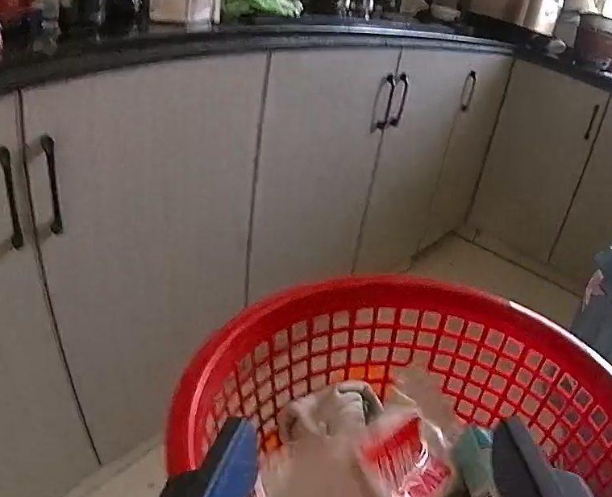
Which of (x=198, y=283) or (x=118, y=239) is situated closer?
(x=118, y=239)

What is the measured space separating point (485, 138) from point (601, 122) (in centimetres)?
41.5

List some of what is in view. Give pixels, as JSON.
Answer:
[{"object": "red mesh basket", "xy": [589, 375]}, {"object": "teal cartoon-face packet", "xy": [479, 471]}]

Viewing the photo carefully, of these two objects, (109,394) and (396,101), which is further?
(396,101)

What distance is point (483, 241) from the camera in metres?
1.818

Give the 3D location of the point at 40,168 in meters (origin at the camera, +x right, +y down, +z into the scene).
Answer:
(-0.315, -0.099, 0.521)

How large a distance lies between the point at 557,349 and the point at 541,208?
5.170ft

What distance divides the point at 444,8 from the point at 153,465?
65.99 inches

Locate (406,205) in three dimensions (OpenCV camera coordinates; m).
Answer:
(0.282, -0.125, 1.374)

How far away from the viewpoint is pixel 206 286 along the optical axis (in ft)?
2.841

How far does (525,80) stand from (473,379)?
5.116ft

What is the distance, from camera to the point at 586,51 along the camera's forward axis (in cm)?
159.5

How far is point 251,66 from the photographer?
708 millimetres

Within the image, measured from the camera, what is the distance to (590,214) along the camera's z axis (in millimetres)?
1502

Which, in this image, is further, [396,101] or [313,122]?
[396,101]

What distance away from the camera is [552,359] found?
0.752 ft

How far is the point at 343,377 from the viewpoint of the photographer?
0.265 m

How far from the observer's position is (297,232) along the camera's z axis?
101.8 centimetres
